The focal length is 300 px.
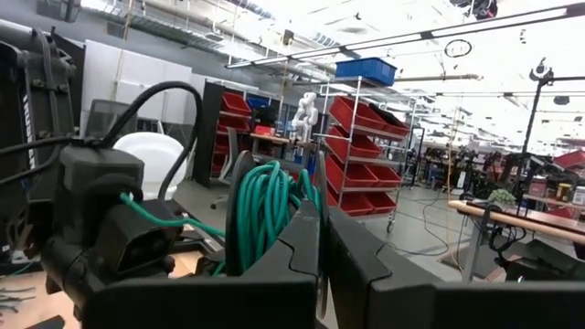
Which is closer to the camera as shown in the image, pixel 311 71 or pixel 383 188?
pixel 383 188

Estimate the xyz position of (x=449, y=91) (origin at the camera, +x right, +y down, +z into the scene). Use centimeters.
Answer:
(272.5, -130.3, 514.3)

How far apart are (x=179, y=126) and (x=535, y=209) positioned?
4.49 m

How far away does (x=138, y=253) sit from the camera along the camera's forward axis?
236 mm

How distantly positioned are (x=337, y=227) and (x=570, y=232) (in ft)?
7.27

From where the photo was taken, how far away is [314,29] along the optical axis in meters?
4.73

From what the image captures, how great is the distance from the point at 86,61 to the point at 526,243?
15.935 ft

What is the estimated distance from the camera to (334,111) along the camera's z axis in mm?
3253

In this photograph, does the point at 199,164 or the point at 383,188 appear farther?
the point at 199,164

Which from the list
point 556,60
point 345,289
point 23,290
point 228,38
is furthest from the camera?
point 228,38

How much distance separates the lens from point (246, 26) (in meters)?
4.91

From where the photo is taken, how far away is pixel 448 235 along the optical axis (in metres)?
3.89

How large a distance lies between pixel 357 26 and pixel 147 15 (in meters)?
3.31

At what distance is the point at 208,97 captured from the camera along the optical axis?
182.32 inches

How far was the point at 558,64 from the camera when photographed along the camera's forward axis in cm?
403.2

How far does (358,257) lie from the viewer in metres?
0.07

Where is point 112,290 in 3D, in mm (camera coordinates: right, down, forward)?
(-21, 14, 34)

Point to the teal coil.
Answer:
(275,206)
